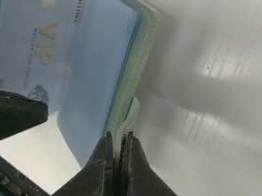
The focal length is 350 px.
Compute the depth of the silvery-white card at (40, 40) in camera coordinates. 184 millimeters
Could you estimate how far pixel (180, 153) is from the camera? 204 millimeters
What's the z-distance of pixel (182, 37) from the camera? 191 millimeters
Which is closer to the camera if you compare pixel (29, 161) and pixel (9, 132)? pixel (9, 132)
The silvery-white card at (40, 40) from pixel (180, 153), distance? 100 millimeters
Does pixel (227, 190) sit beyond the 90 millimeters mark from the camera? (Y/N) Y
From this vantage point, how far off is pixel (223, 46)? 180 millimeters
